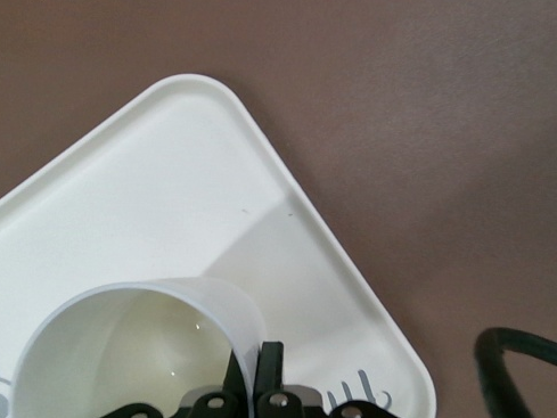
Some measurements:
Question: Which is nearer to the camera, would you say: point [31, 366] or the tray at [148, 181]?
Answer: point [31, 366]

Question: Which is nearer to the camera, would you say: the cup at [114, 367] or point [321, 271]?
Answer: cup at [114, 367]

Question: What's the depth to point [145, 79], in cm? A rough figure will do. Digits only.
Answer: 24

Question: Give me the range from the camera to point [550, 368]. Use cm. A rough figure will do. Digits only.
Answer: 21

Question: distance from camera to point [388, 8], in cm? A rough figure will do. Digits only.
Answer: 22

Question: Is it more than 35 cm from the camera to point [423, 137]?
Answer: No.

